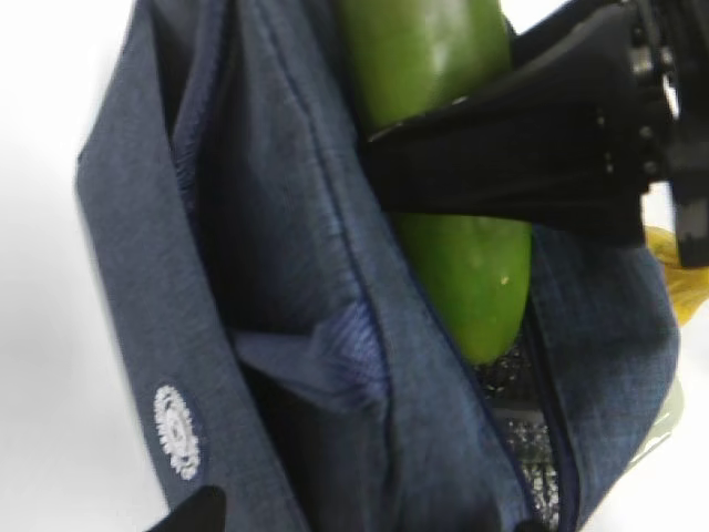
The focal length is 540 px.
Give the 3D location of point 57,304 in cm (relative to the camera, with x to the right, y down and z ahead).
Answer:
(-15.1, 2.7, 27.5)

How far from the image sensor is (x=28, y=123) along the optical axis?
11.42 inches

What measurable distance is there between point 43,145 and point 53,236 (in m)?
0.050

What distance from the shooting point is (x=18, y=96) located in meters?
0.292

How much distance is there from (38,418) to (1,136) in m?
0.145

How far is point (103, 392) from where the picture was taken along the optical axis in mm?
271

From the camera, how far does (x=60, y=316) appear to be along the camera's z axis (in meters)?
0.274

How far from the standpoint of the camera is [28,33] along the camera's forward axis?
0.298m

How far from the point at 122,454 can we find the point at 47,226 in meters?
0.121

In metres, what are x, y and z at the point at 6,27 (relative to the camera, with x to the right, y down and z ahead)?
(-0.190, -0.121, 0.296)

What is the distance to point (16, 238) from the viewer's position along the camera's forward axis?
276mm

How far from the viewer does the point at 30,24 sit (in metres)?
0.299

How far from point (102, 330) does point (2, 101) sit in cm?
13.3

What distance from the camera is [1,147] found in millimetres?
284
